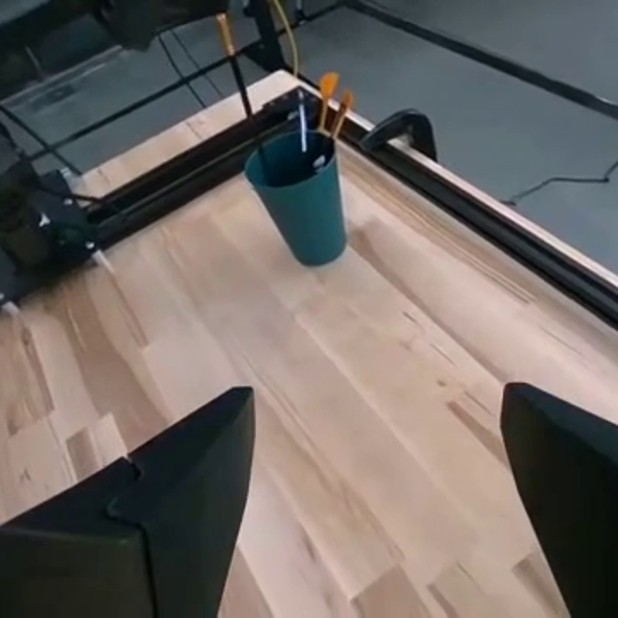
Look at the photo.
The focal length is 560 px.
Q1. Would the hand remain short of the dark cup @ (308, 196) following a 18 centimeters forward move along its axis?
A1. yes

Q2. Sideways move to line up with the dark cup @ (308, 196), please.
A2. 3.4 centimeters left

